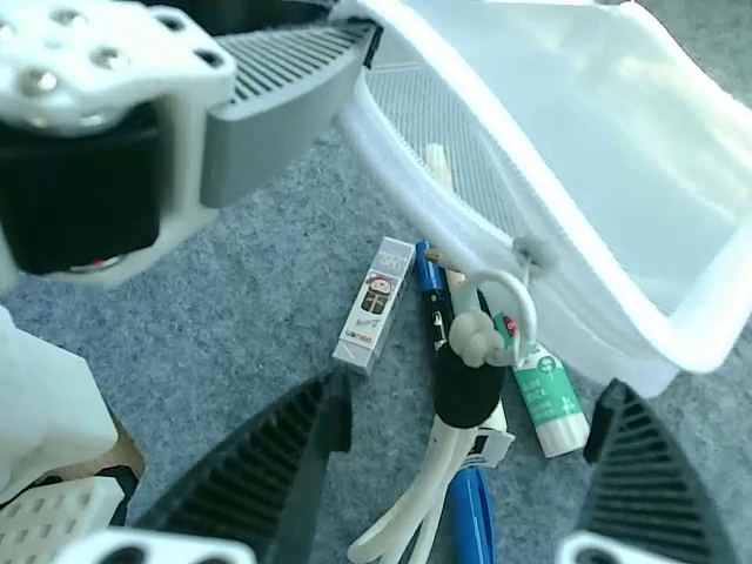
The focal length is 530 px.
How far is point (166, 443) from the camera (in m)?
0.222
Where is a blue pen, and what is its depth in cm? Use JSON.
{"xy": [468, 498], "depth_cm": 19.9}
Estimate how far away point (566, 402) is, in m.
0.205
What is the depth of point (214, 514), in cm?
8.1
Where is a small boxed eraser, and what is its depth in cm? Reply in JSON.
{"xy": [364, 334], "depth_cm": 22.1}
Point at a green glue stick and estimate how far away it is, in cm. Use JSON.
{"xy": [562, 429], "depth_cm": 20.1}
